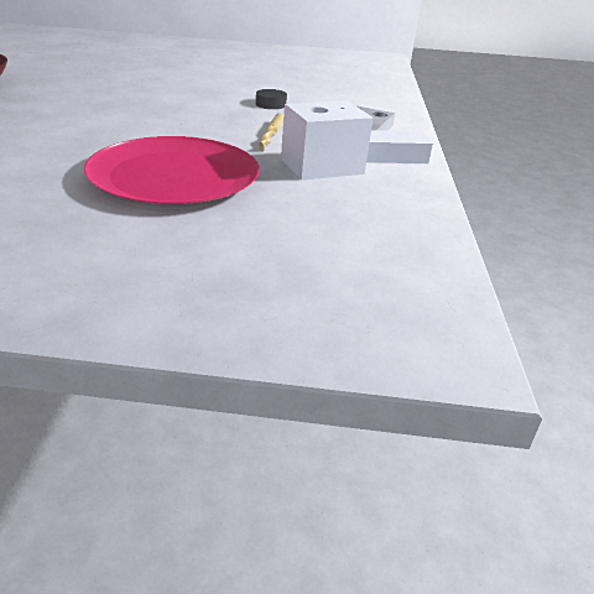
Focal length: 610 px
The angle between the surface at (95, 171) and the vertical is 67 degrees.
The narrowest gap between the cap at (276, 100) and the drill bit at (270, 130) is 5.4 centimetres.
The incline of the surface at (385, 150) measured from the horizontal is 90 degrees.
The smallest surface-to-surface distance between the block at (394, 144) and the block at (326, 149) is 1.3 centimetres.
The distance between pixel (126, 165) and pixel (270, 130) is 19.0 centimetres.
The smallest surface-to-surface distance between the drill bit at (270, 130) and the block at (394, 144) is 9.6 centimetres.
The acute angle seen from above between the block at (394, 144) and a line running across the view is 7 degrees.
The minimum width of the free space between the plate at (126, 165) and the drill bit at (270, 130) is 3.4 centimetres.
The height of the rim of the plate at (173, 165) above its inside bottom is 1.0 centimetres.
